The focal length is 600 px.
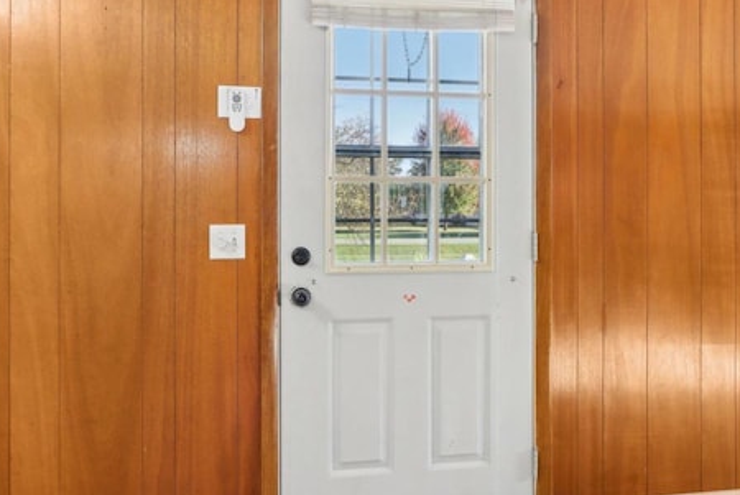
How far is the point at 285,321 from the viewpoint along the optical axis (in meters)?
2.19

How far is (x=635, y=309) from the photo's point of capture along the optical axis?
2.42 meters

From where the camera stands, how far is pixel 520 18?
2.26 m

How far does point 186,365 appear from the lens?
2.16 metres

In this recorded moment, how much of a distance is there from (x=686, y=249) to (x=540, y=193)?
0.67m

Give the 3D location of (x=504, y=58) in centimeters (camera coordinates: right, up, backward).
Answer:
(51, 73, -226)

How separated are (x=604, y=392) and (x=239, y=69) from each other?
1884mm

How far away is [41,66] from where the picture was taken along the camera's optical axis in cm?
203

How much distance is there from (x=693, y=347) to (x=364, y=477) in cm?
143

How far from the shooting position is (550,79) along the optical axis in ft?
7.56

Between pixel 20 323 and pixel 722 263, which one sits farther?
pixel 722 263

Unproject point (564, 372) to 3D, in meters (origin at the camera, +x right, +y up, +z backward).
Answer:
(0.77, -0.49, -2.39)

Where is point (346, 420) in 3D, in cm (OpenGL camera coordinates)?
(-9, -64, -225)

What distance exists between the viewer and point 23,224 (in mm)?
2042

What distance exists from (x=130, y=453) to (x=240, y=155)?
3.66 feet

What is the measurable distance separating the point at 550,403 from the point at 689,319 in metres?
0.69

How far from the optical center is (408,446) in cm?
228

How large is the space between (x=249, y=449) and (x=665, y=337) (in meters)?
1.69

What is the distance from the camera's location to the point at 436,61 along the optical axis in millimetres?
2210
